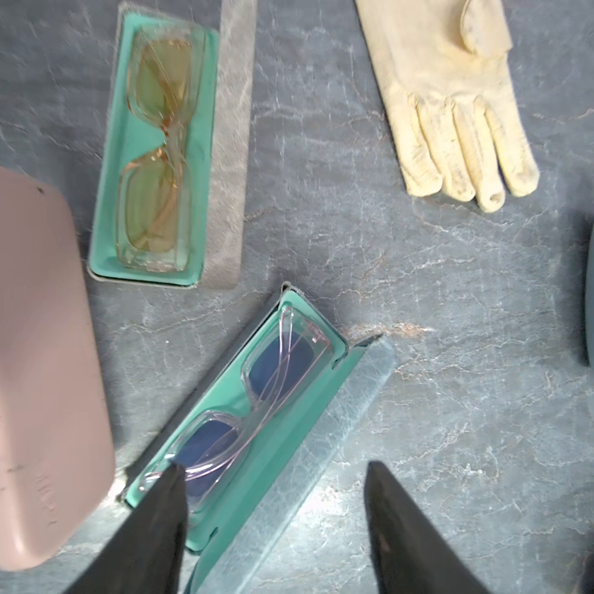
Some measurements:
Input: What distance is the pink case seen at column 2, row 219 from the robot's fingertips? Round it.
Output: 15 centimeters.
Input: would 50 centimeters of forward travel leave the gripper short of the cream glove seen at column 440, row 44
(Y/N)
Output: N.
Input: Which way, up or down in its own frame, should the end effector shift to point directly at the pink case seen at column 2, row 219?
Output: Up.
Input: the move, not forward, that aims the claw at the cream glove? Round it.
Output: 14 centimeters right, then 14 centimeters up.
